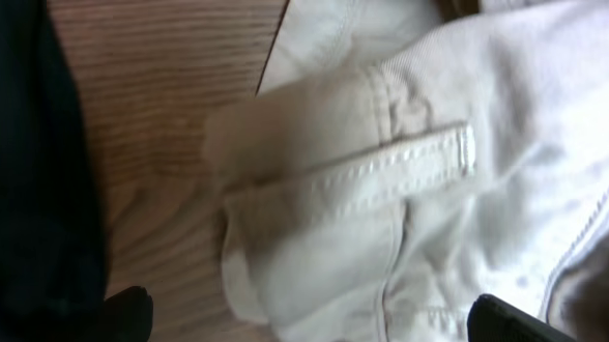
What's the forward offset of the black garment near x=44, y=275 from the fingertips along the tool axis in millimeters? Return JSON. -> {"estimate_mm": 31}
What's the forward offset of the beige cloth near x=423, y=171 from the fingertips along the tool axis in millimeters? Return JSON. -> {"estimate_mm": 99}
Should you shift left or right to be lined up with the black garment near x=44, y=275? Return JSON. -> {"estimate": "left"}
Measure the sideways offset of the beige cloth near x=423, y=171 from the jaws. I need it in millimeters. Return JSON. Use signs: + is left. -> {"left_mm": -61}
